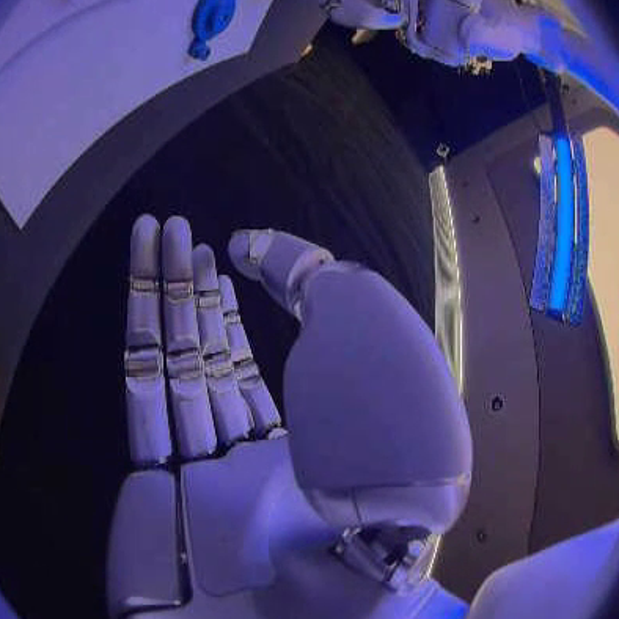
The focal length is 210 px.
Query: Depth comparison between pixel (472,313) and pixel (429,161): which is farther? Answer in a sentence.
Result: Between pixel (472,313) and pixel (429,161), the more distant from the lens is pixel (429,161).
Query: What's the camera-distance offset of pixel (456,304) beyond pixel (145,146)? Answer in a sentence.
Result: Depth-wise, pixel (456,304) exceeds pixel (145,146) by 1.65 m.
Query: 1 m: is pixel (470,297) farther than that from the camera? (yes/no)
Result: Yes.
